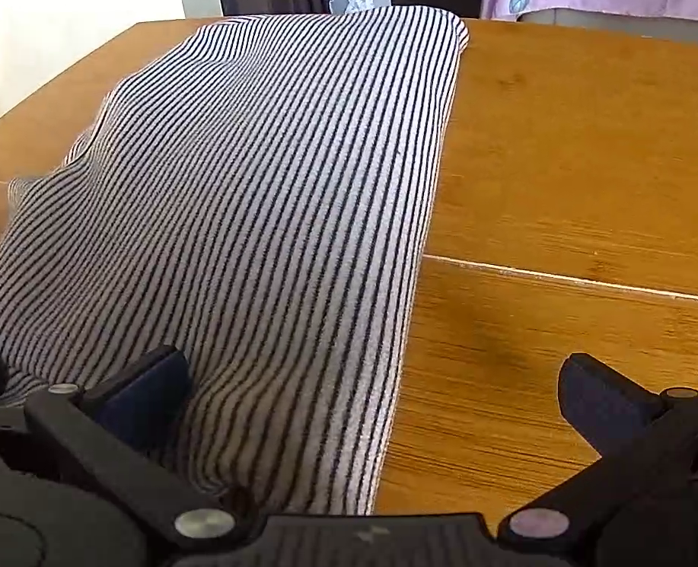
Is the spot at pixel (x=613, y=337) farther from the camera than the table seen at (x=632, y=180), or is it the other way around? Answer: The farther one is the table seen at (x=632, y=180).
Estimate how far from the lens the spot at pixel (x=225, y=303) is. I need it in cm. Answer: Around 15.6 cm.
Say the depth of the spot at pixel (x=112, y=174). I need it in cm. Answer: It's 21.4 cm away.
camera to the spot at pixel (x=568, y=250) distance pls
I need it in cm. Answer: 21.0 cm, roughly.
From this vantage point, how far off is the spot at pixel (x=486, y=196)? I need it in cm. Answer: Looks like 23.8 cm.
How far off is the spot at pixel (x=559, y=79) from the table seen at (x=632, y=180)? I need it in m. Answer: Estimated: 0.106 m.
